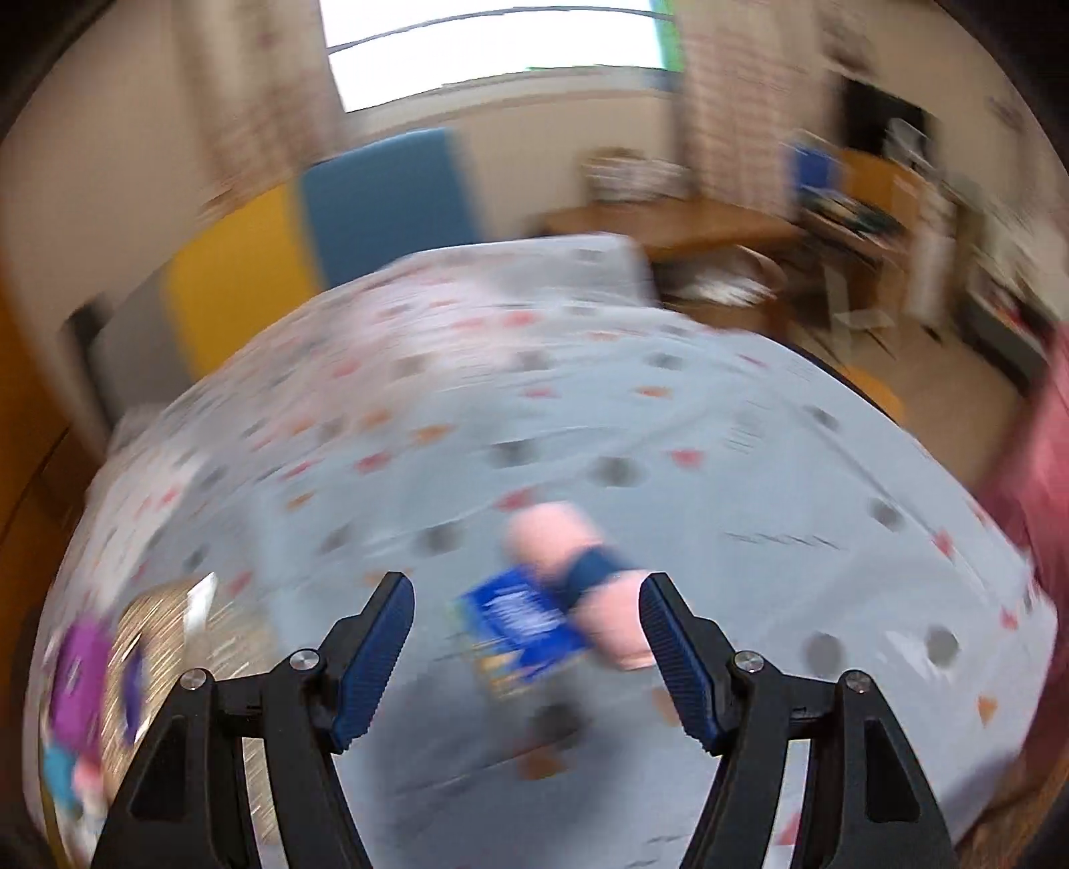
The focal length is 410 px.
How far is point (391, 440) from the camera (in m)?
0.40
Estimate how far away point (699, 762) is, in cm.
16.5
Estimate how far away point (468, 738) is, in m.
0.20
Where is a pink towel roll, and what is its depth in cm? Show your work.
Pixel: (551, 538)
Edge pixels: (562, 608), (615, 560)
Apparent size = √((615 - 562)² + (608 - 560)²) = 72 px
True size ≈ 4.2 cm
Depth = focal length × true size / apparent size = 410 × 4.2 / 72 = 23.9 cm
